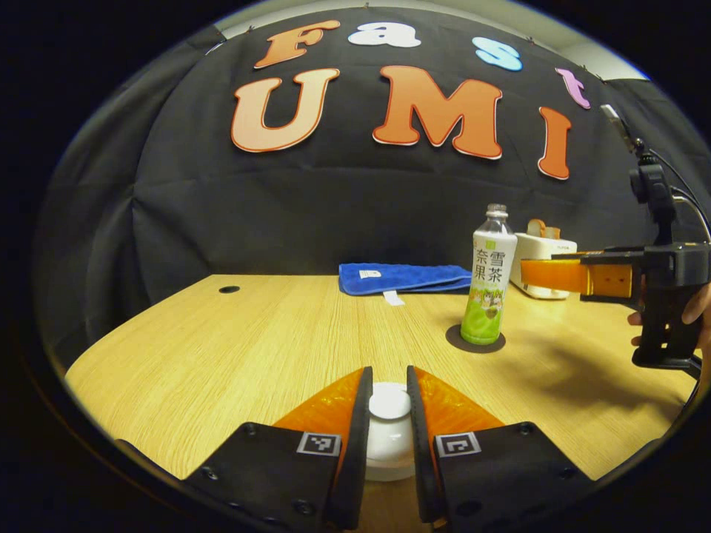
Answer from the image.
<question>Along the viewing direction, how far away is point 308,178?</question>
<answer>56.9 cm</answer>
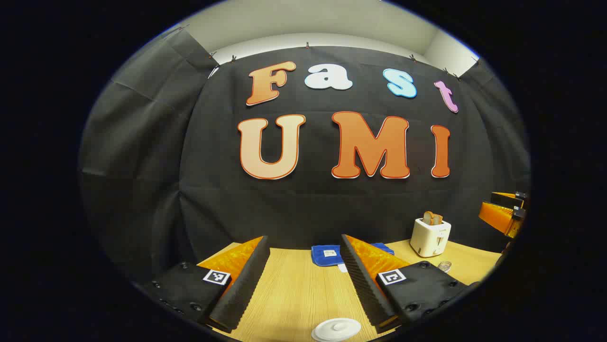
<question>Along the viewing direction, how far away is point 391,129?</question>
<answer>57.3 cm</answer>
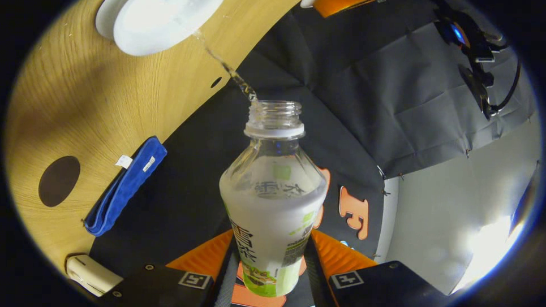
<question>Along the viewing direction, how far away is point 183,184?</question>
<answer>48.7 cm</answer>
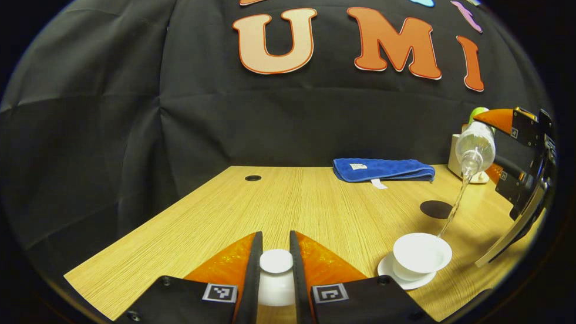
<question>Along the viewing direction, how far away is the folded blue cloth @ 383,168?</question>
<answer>57.7 cm</answer>
